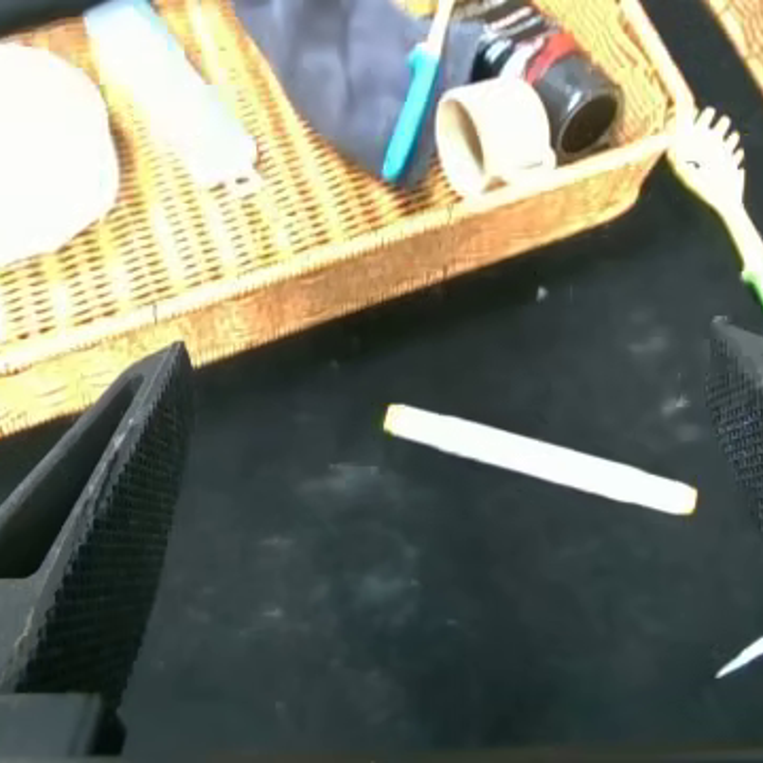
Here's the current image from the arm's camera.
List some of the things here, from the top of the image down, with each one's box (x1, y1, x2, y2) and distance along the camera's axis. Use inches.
- dark gray cloth: [235, 0, 481, 184], 13.9 in
- blue toothbrush: [382, 0, 456, 182], 14.0 in
- black can: [454, 0, 623, 161], 13.4 in
- white stick: [384, 405, 697, 515], 12.9 in

